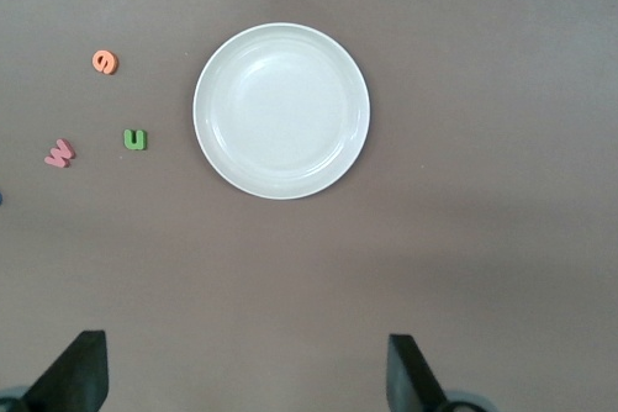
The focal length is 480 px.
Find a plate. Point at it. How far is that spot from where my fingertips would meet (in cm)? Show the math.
Where the fingertips would meet: at (251, 344), depth ≈ 16.4 cm
Plate: at (281, 106), depth ≈ 55.5 cm
Ahead = object depth - fingertip depth = 55.5 - 16.4 = 39.1 cm
Right of the fingertips ≈ 0.9 cm
Down from the fingertips ≈ -13.4 cm
Straight-line distance = √(ahead² + right² + down²) = √(39.1² + 0.9² + (-13.4)²) = 41.3 cm
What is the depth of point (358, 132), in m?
0.55
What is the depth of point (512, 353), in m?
0.61
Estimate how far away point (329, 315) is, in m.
0.61
